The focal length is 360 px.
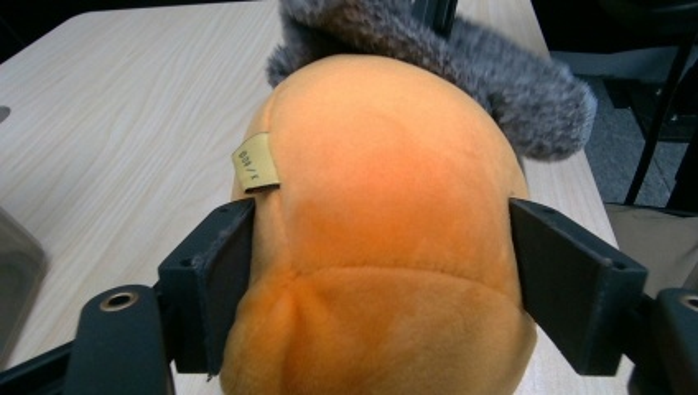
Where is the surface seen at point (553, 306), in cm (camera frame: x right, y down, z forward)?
(4.1, 2.2, 7.1)

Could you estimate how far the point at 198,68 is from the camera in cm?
35.5

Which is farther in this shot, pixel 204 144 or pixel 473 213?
pixel 204 144

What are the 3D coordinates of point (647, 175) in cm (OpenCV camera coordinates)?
(85.4, -6.4, 101.3)

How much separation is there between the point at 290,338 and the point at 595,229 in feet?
0.616

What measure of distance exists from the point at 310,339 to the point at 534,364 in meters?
0.127

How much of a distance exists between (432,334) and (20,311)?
239 millimetres

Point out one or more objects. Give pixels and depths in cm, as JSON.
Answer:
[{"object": "small tan fabric label", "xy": [254, 163], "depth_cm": 8.8}]

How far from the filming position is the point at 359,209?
0.237 ft

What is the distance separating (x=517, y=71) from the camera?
0.167m

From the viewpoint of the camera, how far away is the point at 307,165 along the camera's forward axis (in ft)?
0.261

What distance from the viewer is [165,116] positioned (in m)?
0.307

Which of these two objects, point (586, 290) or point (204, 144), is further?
point (204, 144)

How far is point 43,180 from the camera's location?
27.1 cm

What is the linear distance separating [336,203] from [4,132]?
40.2 centimetres

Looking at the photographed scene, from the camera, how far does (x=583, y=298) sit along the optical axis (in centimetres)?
6.4

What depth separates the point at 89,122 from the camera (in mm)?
315

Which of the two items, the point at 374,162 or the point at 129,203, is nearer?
the point at 374,162
